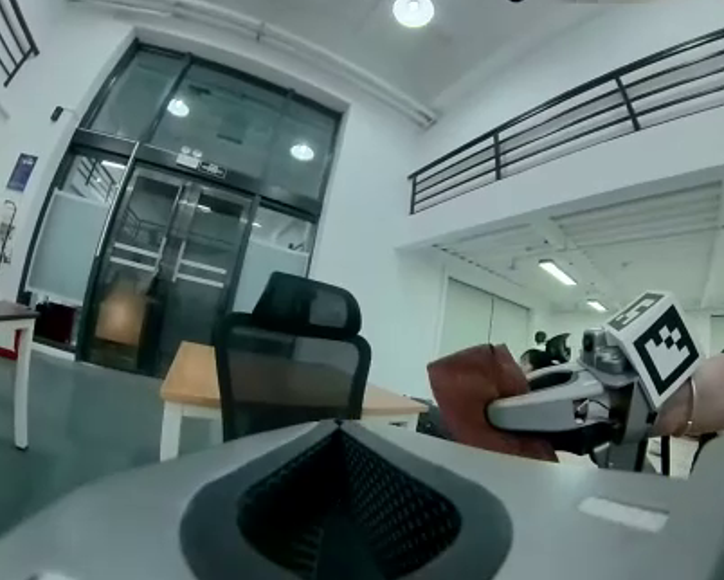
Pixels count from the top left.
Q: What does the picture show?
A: A wide-angle view of a white-walled room with a black mesh chair, wooden-topped tables, tall glass doors and a gripper holding a reddish-brown item.
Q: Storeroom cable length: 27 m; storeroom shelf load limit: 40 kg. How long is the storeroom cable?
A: 27 m
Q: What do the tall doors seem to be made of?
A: They seem to be made of glass with dark metal frames.
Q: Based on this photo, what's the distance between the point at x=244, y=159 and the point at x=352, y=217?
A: Around 1.69 m
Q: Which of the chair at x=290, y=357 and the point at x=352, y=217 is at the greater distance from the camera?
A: The point at x=352, y=217
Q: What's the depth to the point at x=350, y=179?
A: Around 3.77 m
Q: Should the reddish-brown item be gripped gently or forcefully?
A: Gently
